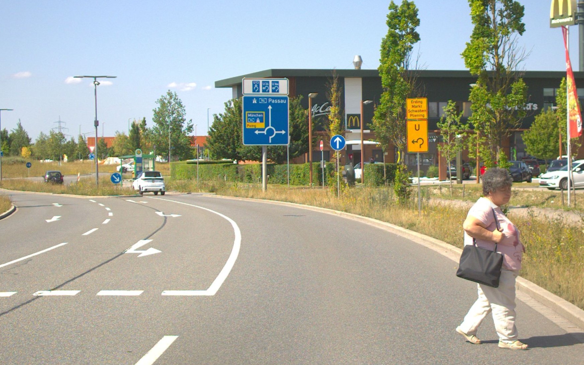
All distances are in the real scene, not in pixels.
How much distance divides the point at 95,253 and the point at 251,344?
1050cm

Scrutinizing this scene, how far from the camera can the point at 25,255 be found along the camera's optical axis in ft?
66.4

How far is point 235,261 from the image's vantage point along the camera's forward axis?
18.1 m

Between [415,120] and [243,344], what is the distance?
22686 mm

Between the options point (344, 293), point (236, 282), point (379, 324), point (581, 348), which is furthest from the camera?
point (236, 282)

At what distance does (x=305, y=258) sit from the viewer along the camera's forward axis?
19.0 m

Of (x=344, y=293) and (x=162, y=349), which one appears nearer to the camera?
(x=162, y=349)

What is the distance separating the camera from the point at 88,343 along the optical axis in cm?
977

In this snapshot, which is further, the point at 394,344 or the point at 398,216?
the point at 398,216

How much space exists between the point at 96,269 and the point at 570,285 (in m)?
7.17

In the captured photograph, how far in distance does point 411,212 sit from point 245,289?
50.6 feet

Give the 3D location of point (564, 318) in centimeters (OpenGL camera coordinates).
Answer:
(273, -136, -1153)

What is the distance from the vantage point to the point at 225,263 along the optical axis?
58.0 ft

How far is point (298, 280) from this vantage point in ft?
49.8

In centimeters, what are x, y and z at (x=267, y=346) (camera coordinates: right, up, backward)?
(-21, -138, -973)

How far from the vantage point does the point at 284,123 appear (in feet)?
200

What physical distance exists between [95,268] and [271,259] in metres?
2.99

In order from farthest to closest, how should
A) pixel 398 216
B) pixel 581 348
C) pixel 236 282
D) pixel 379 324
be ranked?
1. pixel 398 216
2. pixel 236 282
3. pixel 379 324
4. pixel 581 348

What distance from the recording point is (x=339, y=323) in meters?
11.2

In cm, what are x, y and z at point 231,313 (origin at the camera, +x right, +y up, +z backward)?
(-62, -134, -1177)

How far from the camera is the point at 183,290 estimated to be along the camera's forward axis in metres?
13.9

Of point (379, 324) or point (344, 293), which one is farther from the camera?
point (344, 293)

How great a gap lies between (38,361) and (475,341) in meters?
3.60
